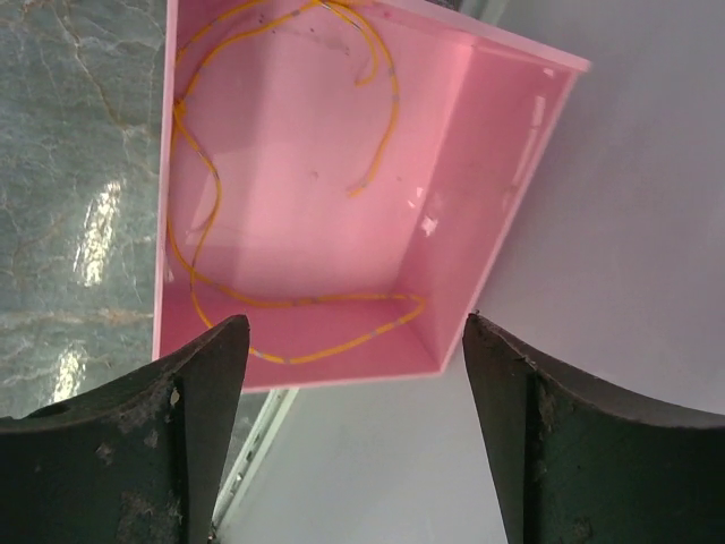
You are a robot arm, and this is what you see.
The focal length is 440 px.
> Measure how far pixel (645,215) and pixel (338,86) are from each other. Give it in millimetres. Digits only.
145
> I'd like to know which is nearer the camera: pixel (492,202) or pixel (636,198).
pixel (636,198)
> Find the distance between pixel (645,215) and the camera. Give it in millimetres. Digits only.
172
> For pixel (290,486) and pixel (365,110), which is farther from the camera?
pixel (290,486)
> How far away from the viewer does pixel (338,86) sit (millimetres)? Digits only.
212
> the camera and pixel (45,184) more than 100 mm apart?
Yes
